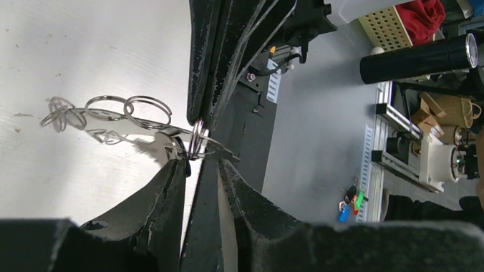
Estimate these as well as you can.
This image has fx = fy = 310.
**Question:** Quick check: width of the black cylinder seen at x=447, y=55 (centimetres)? Tell me briefly.
**Answer:** The physical width of the black cylinder seen at x=447, y=55 comes out to 6.4 cm.

